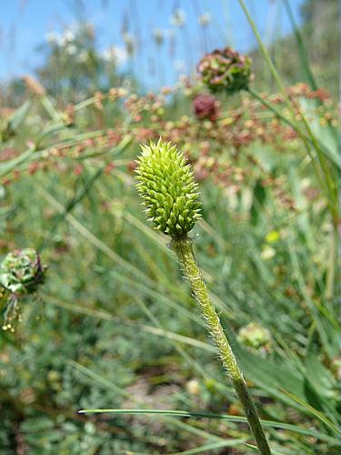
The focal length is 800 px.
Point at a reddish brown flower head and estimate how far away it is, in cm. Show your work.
Location: (225, 70)
Edges: (197, 67), (251, 74)
Apparent size = sqrt((251 - 197)^2 + (74 - 67)^2) = 54 px
True size: about 1.3 cm
Distance from the camera = focal length * true size / apparent size = 800 * 1.3 / 54 = 19.3 cm
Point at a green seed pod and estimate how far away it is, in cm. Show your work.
Location: (167, 188)
Edges: (153, 142), (182, 236)
Apparent size = sqrt((182 - 153)^2 + (236 - 142)^2) = 98 px
True size: about 1.5 cm
Distance from the camera = focal length * true size / apparent size = 800 * 1.5 / 98 = 12.2 cm
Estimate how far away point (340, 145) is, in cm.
22.6
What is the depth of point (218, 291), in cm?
22.4
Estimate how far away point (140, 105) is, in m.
0.214
